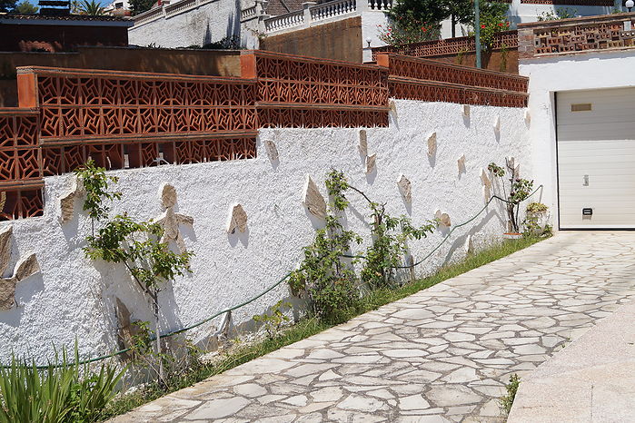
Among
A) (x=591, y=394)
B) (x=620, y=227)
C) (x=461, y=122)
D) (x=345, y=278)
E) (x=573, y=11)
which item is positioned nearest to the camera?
(x=591, y=394)

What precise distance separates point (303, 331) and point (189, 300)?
151 cm

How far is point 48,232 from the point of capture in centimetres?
585

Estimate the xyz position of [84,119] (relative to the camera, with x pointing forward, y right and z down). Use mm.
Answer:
(6254, -1785, -708)

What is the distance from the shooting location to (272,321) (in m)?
8.13

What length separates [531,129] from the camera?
15.6 m

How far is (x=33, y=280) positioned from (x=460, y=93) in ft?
27.8

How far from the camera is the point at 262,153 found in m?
8.16

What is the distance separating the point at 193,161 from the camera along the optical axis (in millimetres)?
7297

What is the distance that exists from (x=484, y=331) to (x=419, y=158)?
3728 mm

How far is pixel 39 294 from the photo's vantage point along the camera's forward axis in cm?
576

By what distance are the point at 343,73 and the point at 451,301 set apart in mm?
2983

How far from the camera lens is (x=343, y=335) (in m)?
8.15

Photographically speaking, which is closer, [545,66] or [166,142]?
[166,142]

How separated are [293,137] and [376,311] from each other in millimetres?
2187

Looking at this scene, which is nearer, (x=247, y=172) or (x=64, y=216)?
(x=64, y=216)

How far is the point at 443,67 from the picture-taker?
12172mm

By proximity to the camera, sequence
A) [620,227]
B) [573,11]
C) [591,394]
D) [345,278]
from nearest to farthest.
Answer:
[591,394] < [345,278] < [620,227] < [573,11]

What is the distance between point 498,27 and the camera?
19.1m

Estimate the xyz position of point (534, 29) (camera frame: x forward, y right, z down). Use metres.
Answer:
(15.42, 4.11, -3.45)

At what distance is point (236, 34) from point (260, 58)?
23.5 metres

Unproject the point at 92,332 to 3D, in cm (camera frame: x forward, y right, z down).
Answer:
(616, -170, 92)

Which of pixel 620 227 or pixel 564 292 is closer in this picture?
pixel 564 292
